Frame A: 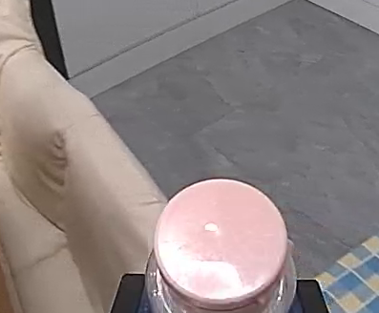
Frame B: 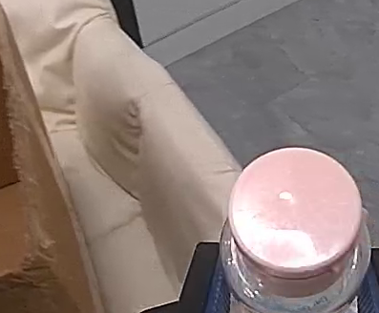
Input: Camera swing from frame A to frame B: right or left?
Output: left
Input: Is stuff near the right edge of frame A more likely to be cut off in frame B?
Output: yes
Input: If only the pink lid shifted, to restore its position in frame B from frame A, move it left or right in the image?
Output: right
